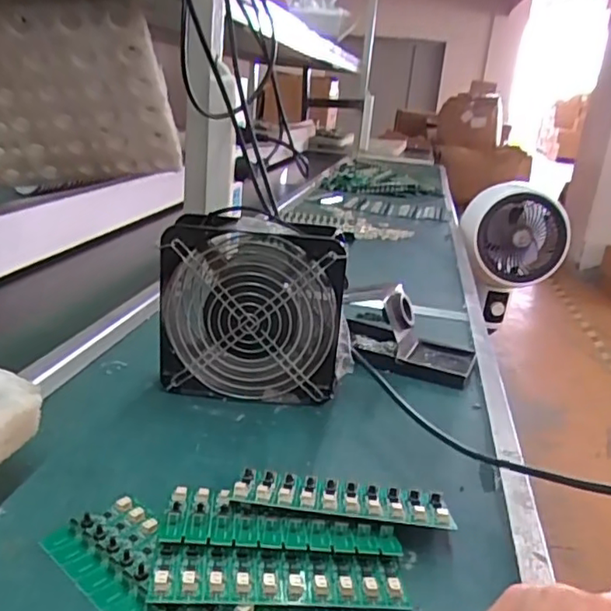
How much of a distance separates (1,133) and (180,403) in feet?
2.37

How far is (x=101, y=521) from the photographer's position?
36.9 centimetres

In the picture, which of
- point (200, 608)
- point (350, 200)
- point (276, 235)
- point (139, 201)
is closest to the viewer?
point (200, 608)

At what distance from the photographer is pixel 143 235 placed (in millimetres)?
1072

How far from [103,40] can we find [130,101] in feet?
0.41

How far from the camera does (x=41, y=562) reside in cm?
33.4

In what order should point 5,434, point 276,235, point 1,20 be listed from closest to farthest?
point 5,434
point 276,235
point 1,20

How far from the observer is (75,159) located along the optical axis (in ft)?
3.51

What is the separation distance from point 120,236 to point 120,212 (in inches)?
1.66

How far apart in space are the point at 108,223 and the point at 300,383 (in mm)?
624

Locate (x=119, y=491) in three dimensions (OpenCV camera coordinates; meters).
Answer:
(-0.121, 0.121, 0.390)

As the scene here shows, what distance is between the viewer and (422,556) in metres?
0.36

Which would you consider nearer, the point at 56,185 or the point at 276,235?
the point at 276,235

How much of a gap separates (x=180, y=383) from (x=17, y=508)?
0.570 feet

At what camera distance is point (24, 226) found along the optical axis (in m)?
0.80

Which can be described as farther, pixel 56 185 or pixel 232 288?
pixel 56 185

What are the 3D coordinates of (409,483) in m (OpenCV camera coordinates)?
(0.076, 0.130, 0.439)

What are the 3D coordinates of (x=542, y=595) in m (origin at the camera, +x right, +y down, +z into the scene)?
(0.084, 0.102, 0.212)

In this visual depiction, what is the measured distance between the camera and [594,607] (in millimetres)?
197

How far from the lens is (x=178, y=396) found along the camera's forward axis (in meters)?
0.52

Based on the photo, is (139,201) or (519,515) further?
(139,201)

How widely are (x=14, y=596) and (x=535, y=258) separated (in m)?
1.39

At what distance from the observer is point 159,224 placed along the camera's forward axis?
111.1 centimetres
